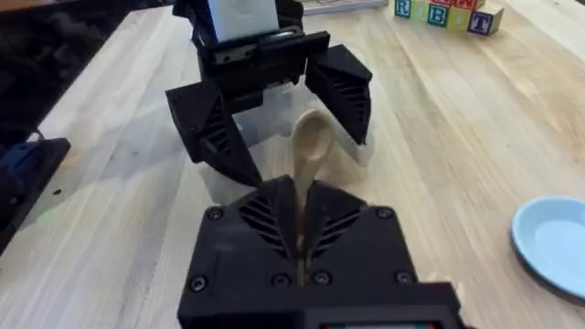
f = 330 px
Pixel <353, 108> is 2 inches above the table.
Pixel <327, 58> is 3 inches above the table.
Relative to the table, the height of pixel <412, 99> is 0 inches.
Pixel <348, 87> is 2 inches above the table.
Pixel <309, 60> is 3 inches above the table.
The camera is 9 inches above the table.
